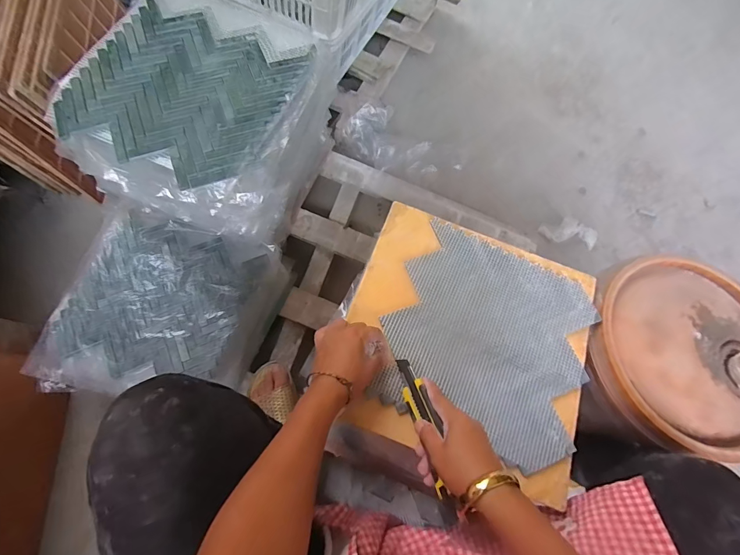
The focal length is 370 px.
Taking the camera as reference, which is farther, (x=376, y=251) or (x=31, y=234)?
(x=31, y=234)

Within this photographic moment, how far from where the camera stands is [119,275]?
612 millimetres

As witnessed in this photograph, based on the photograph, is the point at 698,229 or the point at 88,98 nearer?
the point at 88,98

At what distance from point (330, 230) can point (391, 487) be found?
516 mm

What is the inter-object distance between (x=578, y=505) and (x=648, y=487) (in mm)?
79

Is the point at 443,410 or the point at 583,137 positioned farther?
the point at 583,137

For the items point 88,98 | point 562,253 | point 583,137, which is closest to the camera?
point 88,98

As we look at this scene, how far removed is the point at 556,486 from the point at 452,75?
39.94 inches

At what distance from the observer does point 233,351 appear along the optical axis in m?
0.652

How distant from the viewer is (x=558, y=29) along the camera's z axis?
1.204 metres

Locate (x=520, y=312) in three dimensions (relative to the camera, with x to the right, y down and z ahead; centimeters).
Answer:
(20.8, 4.8, 53.3)

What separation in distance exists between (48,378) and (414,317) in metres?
0.574

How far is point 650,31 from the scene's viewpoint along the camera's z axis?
1.297 m

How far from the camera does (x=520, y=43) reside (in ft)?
3.789

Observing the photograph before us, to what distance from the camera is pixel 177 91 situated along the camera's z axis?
496 millimetres

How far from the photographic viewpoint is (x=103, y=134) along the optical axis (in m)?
0.463

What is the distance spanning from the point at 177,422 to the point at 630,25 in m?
1.693

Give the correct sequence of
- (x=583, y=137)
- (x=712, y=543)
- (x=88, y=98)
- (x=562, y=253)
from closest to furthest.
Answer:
(x=712, y=543) → (x=88, y=98) → (x=562, y=253) → (x=583, y=137)

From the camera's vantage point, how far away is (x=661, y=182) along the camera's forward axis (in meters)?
1.066

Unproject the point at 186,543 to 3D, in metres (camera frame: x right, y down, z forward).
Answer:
(-0.142, 0.203, 0.285)

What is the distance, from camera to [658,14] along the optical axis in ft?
4.386

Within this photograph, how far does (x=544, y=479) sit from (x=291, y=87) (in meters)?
0.619

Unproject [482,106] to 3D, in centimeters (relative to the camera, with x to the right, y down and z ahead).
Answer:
(31.6, -48.7, 106.1)
